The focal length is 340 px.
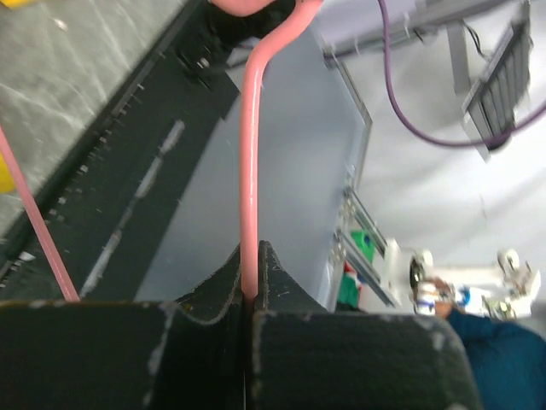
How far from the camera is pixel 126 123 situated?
1.222 ft

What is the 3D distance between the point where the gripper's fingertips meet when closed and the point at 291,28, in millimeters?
89

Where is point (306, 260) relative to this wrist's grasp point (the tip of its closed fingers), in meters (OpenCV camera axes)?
(0.075, 0.089, 0.516)

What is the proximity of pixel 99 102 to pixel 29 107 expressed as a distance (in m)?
0.07

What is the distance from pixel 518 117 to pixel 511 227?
63.2 cm

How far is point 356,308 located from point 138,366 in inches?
44.98

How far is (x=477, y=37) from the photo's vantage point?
66.7cm

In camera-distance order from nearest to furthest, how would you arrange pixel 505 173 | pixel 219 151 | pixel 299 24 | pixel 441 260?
1. pixel 299 24
2. pixel 219 151
3. pixel 505 173
4. pixel 441 260

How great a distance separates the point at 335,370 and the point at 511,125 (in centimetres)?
96.8

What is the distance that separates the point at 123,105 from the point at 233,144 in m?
0.18

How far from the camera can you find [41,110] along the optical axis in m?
0.31

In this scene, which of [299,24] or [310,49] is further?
[310,49]

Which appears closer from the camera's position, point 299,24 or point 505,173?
point 299,24

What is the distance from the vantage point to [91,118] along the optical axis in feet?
1.13

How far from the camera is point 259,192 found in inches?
22.00

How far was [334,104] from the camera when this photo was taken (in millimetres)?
810

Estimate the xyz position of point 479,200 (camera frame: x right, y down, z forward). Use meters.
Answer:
(0.782, -0.026, 1.248)

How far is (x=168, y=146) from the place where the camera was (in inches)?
16.28

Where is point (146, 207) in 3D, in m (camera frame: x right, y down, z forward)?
(-0.144, 0.001, 0.383)

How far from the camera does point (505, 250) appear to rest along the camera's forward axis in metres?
0.89

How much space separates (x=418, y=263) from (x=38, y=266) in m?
0.81

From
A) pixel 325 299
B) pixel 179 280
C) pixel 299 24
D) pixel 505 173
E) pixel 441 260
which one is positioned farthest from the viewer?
pixel 441 260

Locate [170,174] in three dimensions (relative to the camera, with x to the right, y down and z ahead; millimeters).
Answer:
(-126, -40, 413)

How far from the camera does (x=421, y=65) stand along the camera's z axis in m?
0.85

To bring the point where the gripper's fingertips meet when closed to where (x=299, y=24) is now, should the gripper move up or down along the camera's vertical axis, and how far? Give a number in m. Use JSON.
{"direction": "up", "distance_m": 0.068}

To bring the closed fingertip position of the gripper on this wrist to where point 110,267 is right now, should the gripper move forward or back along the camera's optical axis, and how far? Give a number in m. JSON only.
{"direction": "forward", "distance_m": 0.196}
